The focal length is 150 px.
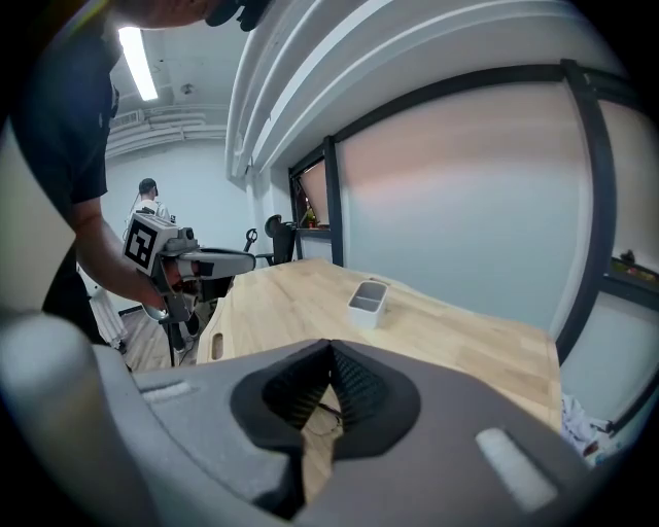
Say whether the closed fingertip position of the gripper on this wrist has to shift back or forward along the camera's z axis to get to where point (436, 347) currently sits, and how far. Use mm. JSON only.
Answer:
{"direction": "forward", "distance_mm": 202}

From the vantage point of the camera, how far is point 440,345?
1.022 feet

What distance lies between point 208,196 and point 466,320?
334.6 centimetres

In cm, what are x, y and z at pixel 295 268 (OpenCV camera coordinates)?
(-24.6, 4.4, 103.8)

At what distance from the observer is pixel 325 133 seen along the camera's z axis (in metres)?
1.14

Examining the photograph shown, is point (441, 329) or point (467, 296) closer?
point (441, 329)

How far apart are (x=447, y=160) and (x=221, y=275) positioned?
1067 millimetres

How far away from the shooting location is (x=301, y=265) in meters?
1.09

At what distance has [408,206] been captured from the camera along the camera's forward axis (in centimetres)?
90.7

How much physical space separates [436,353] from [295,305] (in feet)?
1.57

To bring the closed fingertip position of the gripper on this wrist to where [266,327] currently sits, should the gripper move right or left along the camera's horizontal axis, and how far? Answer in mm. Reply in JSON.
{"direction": "left", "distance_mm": 198}

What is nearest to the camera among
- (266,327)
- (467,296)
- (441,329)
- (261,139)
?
(441,329)

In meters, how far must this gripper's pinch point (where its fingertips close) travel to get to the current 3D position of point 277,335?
0.38

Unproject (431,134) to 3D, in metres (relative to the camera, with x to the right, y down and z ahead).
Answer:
(0.577, -0.731, 0.643)

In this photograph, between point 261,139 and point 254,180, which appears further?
point 254,180

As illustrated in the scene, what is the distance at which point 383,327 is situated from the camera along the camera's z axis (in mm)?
411

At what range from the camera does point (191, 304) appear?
18.1cm

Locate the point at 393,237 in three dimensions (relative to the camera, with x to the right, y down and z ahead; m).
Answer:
(0.447, -0.175, 1.054)

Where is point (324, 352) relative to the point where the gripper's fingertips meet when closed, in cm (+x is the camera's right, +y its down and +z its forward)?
(0.3, 1.1, -0.6)

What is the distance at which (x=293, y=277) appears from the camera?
2.827 feet

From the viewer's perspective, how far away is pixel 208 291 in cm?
22.0

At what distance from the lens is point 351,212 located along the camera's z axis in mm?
1334

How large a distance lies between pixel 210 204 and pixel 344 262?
2.50 m

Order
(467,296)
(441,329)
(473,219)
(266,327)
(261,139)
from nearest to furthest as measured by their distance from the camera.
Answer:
(441,329)
(266,327)
(473,219)
(467,296)
(261,139)

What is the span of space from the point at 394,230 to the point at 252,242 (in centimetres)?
167.3

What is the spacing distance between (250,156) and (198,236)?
5.219 feet
